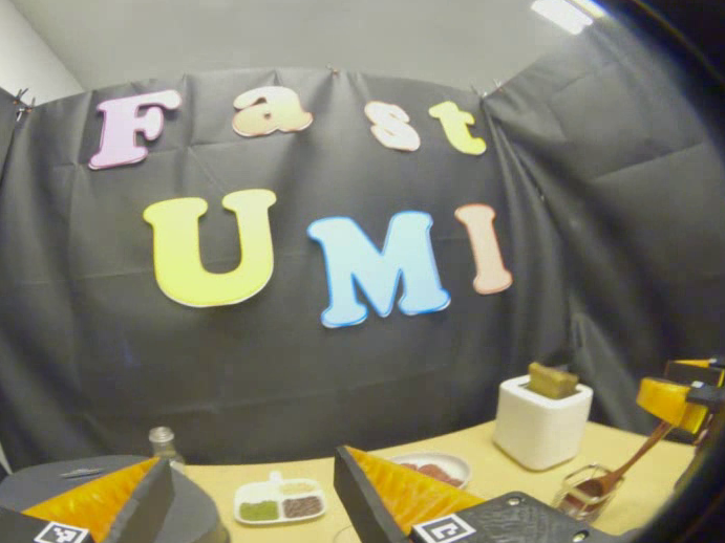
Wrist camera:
Give me the depth of point <262, 72>. Round it. Tell me briefly.
=> 96cm from the camera.
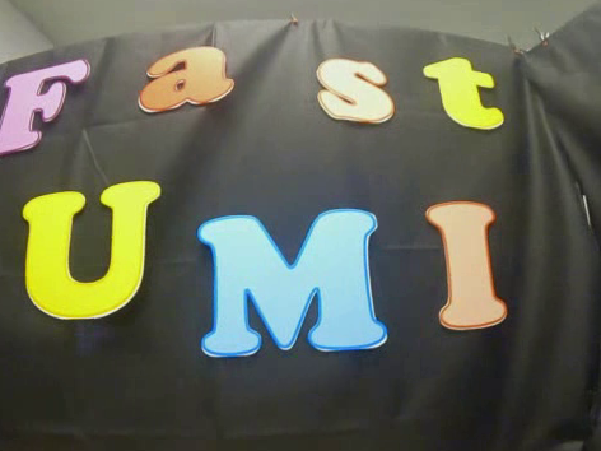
Give me the depth of point <498, 264>. Round it. Tell me briefly.
=> 81cm from the camera.
